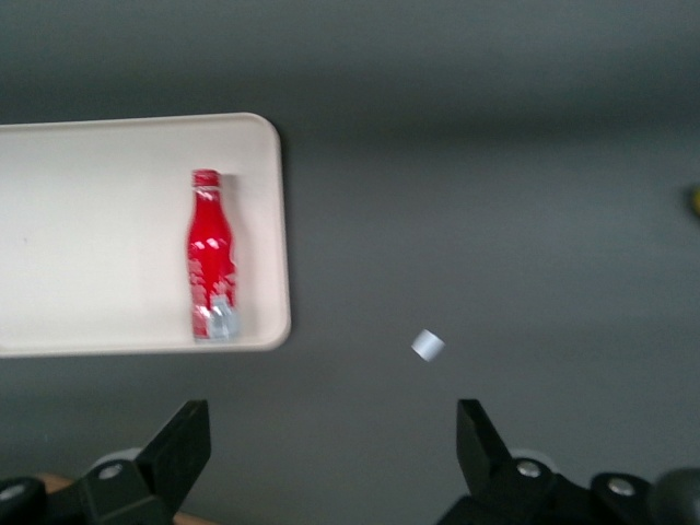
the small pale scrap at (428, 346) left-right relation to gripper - Right.
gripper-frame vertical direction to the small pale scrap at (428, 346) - Down.
